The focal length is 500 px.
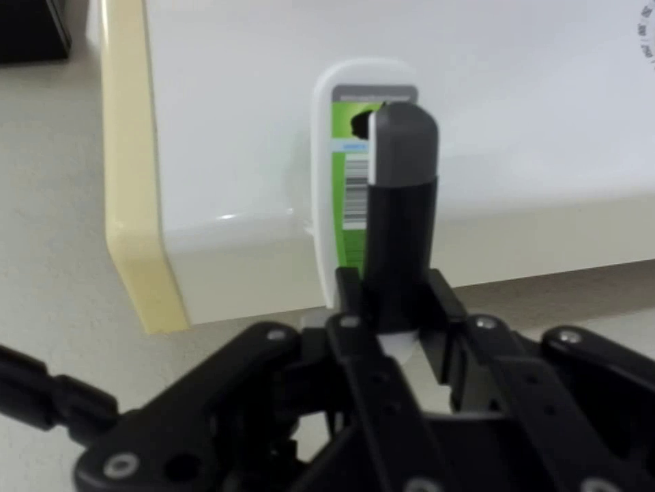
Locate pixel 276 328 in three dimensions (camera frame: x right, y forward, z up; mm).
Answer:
(-12, 119, -20)

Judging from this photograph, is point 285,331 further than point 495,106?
No

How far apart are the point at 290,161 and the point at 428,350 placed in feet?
0.32

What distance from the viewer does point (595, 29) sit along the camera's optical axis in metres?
0.26

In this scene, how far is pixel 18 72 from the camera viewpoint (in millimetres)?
557

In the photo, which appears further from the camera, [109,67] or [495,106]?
[495,106]

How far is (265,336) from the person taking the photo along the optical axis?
0.12 metres

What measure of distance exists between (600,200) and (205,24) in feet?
0.65

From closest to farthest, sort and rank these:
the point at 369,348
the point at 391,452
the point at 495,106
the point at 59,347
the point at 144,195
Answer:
the point at 391,452
the point at 369,348
the point at 144,195
the point at 495,106
the point at 59,347

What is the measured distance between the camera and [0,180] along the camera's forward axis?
1.551 feet

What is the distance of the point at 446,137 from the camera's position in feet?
0.75

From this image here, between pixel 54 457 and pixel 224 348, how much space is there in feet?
1.06

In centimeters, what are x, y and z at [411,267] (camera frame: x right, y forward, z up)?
(2.4, 14.6, -0.6)

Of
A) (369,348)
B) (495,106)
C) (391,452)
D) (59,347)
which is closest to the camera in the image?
(391,452)

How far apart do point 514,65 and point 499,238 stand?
0.08 meters

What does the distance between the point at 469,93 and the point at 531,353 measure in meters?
0.15

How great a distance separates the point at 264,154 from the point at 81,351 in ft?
0.90

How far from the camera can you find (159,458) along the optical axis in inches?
3.18

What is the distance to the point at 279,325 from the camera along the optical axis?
4.75 inches

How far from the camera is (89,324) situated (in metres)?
0.40

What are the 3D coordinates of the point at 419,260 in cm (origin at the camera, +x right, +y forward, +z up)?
(2.6, 14.6, -0.4)

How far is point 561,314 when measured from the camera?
42.3cm

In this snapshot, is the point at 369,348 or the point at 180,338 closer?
the point at 369,348
